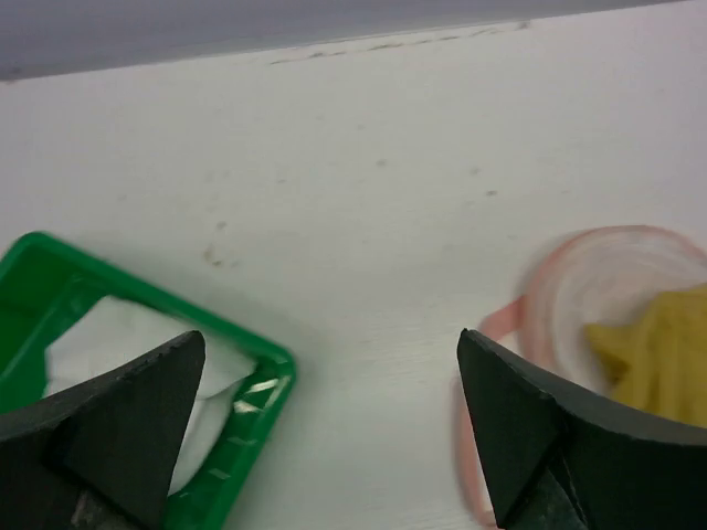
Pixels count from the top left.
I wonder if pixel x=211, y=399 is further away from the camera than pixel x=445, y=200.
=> no
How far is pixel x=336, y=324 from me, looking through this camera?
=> 0.366m
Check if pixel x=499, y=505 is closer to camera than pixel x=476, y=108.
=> yes
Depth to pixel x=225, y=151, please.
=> 0.425m
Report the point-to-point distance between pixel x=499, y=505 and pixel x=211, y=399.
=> 0.251m
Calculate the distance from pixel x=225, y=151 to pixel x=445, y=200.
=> 0.220m
